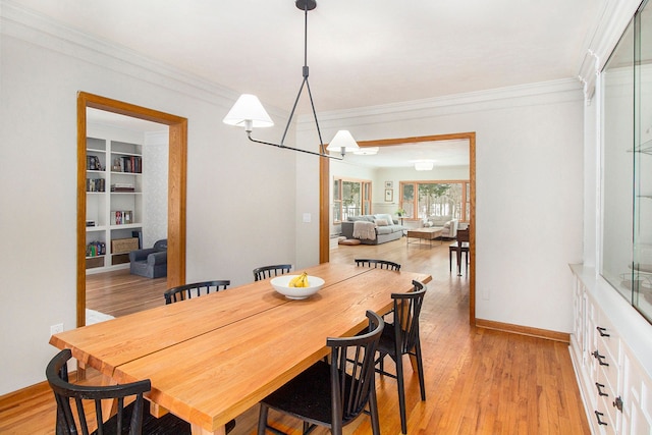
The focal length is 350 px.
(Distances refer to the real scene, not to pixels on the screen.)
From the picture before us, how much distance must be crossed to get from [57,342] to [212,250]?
2201mm

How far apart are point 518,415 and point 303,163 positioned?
370cm

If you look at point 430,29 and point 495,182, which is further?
point 495,182

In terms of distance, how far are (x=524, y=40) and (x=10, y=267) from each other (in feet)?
12.6

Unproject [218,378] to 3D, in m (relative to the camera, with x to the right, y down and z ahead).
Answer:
(-0.37, 0.56, 1.23)

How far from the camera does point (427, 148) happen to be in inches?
323

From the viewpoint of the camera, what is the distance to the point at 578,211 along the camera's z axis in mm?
3406

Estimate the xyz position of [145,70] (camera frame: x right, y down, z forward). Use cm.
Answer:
(-153, -124, 299)

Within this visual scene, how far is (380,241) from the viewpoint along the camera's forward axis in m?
10.9

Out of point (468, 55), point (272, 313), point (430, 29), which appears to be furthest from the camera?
point (468, 55)

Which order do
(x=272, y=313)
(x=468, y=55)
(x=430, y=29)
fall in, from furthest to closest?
(x=468, y=55), (x=430, y=29), (x=272, y=313)

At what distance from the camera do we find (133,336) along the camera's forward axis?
1.57 m

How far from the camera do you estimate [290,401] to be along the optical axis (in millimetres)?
1604

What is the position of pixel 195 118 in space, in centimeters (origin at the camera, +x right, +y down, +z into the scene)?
(-130, -98, 350)

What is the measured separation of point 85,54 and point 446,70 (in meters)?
2.91

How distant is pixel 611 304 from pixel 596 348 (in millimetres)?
412

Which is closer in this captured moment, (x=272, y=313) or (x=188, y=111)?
(x=272, y=313)

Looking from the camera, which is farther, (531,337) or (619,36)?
(531,337)

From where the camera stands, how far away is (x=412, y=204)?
1334 centimetres

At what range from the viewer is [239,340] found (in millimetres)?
1557

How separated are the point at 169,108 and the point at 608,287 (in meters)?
3.66

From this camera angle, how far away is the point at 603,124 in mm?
2482

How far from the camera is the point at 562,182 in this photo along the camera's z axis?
345cm
